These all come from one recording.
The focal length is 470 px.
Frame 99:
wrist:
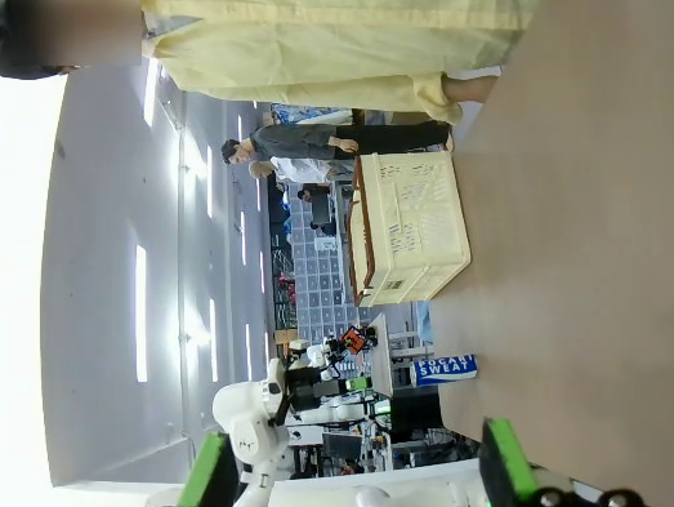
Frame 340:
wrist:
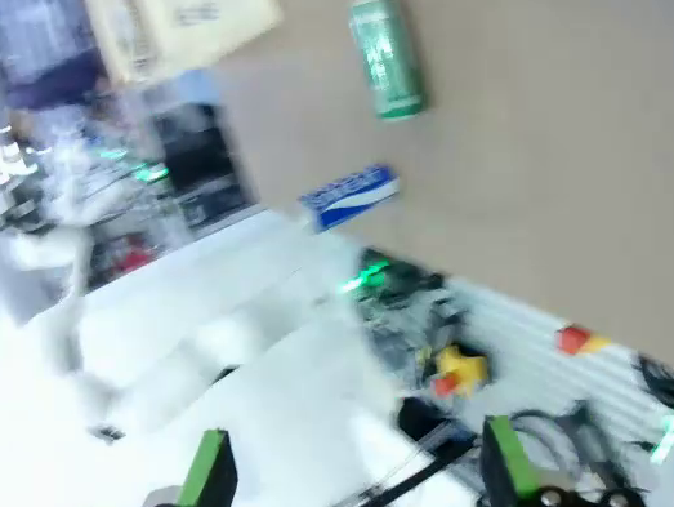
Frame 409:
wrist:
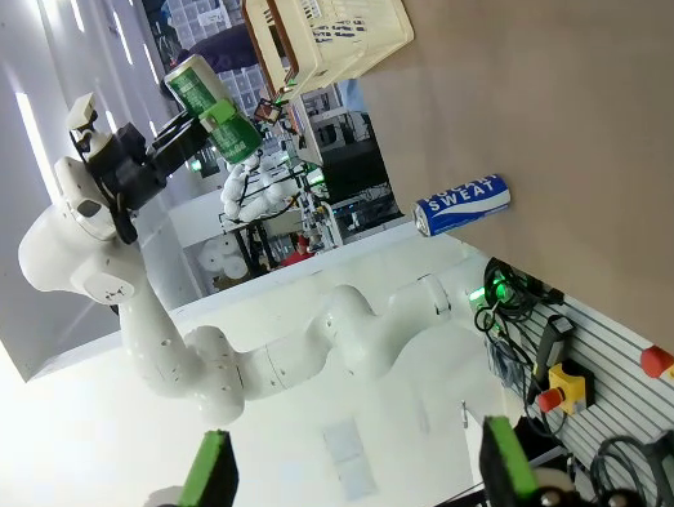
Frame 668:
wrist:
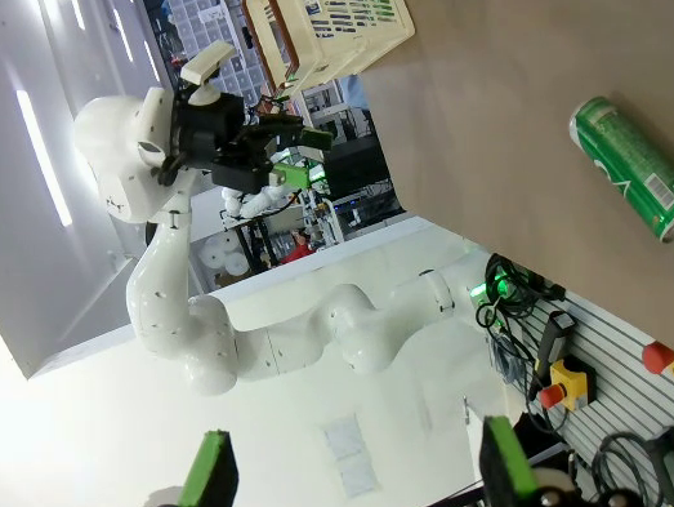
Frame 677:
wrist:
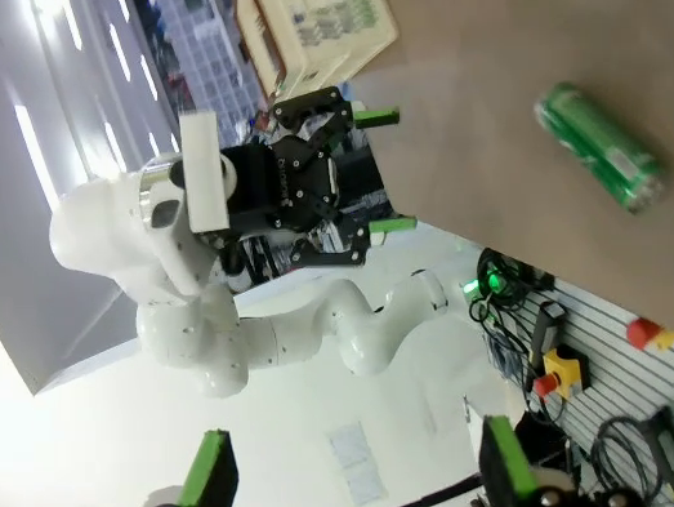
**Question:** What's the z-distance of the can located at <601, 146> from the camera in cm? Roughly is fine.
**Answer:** 34 centimetres

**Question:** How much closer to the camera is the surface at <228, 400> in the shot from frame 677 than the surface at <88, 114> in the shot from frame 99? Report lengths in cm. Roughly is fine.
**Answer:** 59 centimetres

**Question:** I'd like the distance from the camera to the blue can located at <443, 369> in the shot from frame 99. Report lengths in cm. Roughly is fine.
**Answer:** 91 centimetres

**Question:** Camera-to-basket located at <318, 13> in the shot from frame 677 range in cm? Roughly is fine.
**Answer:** 69 centimetres

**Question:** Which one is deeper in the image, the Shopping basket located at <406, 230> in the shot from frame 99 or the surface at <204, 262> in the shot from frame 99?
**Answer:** The surface at <204, 262> in the shot from frame 99

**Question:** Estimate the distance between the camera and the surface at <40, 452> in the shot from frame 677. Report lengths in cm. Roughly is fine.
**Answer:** 190 centimetres

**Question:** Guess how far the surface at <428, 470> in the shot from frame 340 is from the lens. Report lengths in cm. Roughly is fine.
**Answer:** 72 centimetres

